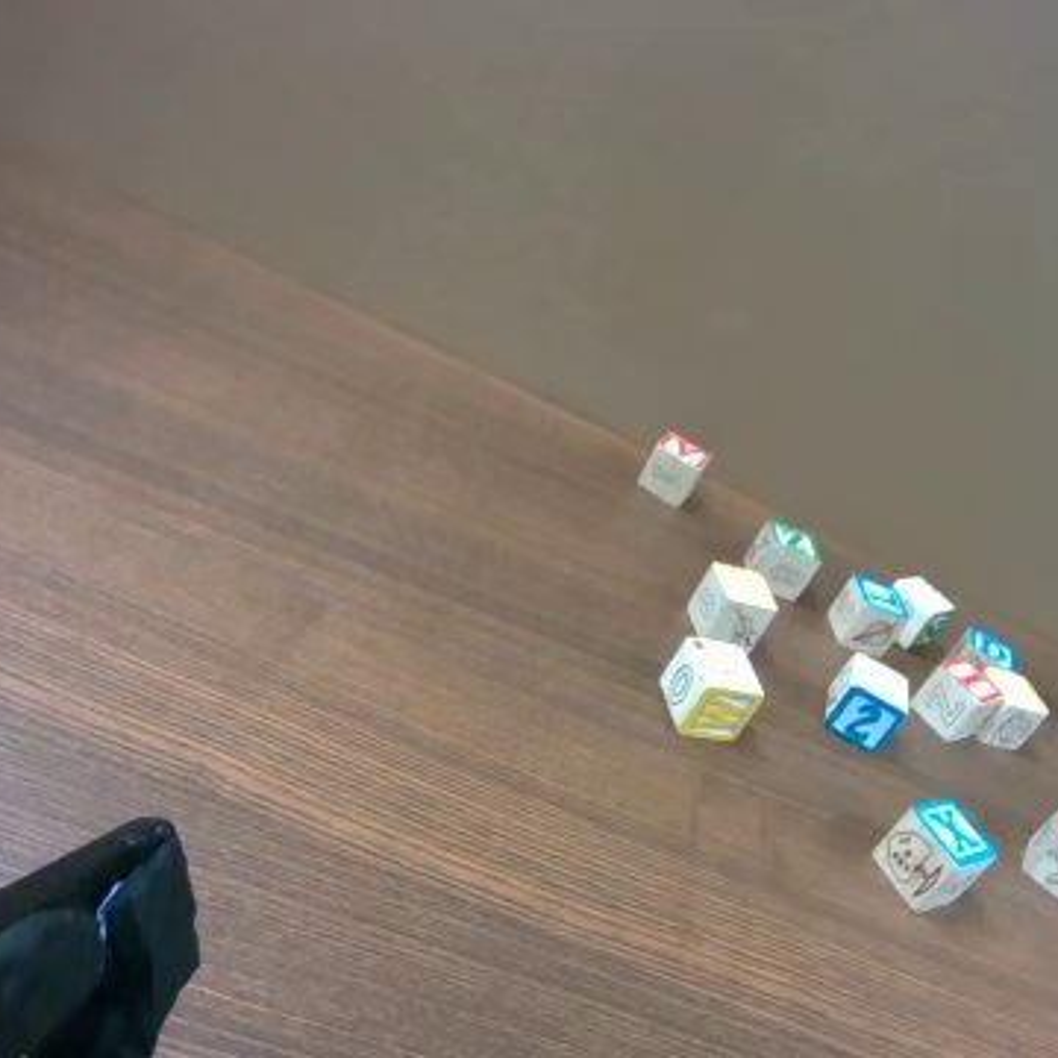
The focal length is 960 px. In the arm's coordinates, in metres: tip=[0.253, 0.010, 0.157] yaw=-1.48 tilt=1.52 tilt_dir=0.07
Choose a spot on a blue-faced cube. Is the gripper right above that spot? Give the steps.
Blue-faced cube: at (936, 850)
Where the gripper would land: below the image
Offset right in the image: about 0.193 m
Offset up in the image: about 0.197 m
Image right, in the arm's axes = (cos(yaw), sin(yaw)) = (cos(-1.48), sin(-1.48)) = (0.091, -0.996)
Image up, in the arm's axes = (-sin(yaw), cos(yaw)) = (0.996, 0.091)
Move = offset right * image right + offset up * image up = 0.193 * (0.091, -0.996) + 0.197 * (0.996, 0.091) = (0.214, -0.174) m
New position = tip + move = (0.253, 0.010) + (0.214, -0.174) = (0.467, -0.164) m
Length of the move = sqrt(0.214^2 + (-0.174)^2) = 0.276 m
Lined up (within 0.02 m)? 0.276 >= 0.02, so no
